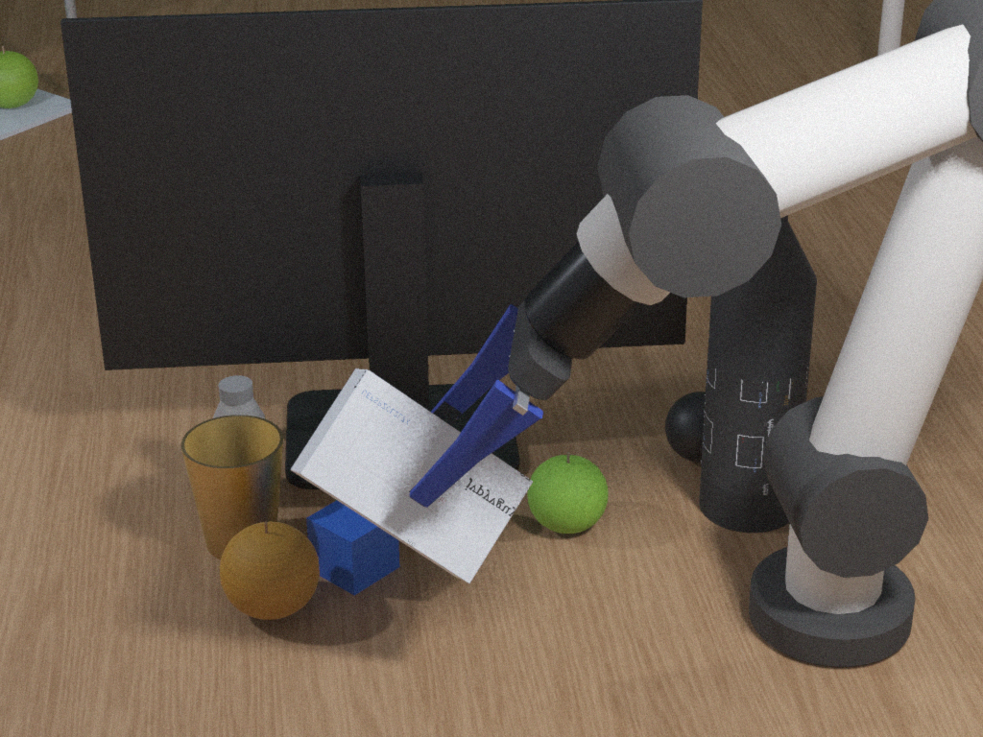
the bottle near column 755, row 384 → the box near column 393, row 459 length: 35 cm
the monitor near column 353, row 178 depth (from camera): 164 cm
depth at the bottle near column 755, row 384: 156 cm
